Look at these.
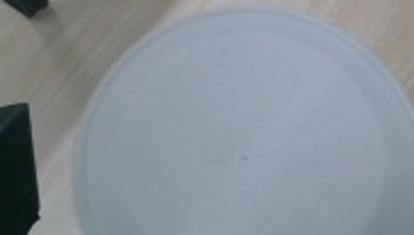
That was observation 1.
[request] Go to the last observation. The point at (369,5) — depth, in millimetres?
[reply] It's 335mm away.
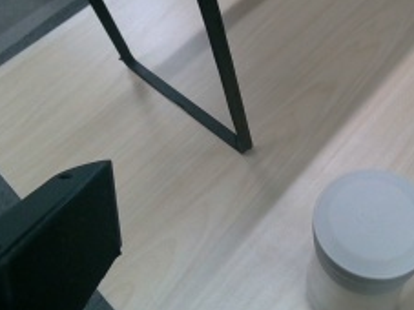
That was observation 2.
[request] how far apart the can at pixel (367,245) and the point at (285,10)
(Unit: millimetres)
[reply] Roughly 429mm in a straight line.
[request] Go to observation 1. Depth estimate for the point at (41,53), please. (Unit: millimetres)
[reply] It's roughly 325mm from the lens.
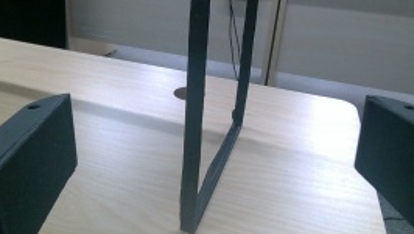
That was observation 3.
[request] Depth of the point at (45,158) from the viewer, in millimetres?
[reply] Estimated at 79mm.
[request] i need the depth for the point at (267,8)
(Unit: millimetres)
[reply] 1786mm, roughly.
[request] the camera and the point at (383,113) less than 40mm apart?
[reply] Nope.
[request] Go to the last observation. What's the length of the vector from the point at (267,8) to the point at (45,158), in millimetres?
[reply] ~1839mm
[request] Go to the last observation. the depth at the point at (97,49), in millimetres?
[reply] Approximately 2299mm.
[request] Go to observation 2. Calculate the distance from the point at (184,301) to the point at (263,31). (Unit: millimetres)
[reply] I get 379mm.
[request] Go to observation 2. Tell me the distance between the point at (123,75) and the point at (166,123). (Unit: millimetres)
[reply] Roughly 113mm in a straight line.
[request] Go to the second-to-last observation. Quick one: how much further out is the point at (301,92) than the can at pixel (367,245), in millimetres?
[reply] Approximately 236mm.
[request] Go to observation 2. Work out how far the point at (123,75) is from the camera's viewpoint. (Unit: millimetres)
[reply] Maybe 566mm.
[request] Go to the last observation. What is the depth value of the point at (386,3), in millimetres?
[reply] It's about 1653mm away.
